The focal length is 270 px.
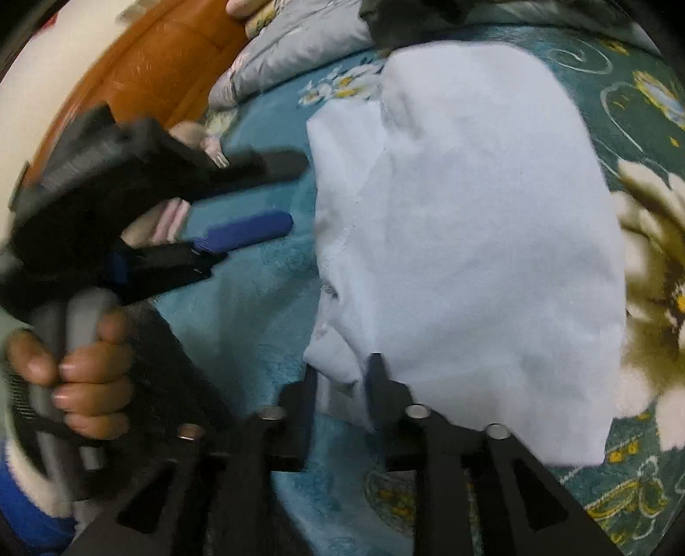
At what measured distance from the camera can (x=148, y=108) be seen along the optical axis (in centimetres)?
66.5

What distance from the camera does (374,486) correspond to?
12.6 cm

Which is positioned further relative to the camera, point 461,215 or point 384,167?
point 384,167

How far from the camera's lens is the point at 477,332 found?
10.9cm

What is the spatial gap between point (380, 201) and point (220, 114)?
745mm

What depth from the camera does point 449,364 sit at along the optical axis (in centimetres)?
11.3

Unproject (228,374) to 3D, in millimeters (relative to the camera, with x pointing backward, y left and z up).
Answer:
(-234, 111, -93)

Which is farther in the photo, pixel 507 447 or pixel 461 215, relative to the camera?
pixel 461 215

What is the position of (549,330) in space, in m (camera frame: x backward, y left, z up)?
(-0.090, -0.090, -0.021)

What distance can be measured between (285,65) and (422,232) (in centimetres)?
43.7

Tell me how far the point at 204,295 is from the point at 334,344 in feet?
0.834

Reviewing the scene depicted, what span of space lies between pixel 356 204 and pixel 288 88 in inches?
15.59

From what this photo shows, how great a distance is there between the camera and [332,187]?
0.152 m

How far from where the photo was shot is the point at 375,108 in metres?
0.167

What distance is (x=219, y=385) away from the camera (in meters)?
0.237

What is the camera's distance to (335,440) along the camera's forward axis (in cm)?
15.1

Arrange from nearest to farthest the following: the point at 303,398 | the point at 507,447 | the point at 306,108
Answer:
the point at 507,447 → the point at 303,398 → the point at 306,108

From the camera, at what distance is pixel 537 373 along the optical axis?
88 millimetres

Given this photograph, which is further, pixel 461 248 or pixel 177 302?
pixel 177 302

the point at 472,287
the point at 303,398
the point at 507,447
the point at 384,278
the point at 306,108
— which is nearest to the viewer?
the point at 507,447

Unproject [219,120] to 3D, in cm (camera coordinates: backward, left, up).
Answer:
(-59.0, 33.1, 43.4)

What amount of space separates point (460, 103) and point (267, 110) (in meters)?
0.394

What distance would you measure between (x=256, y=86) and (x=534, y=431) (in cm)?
63.2
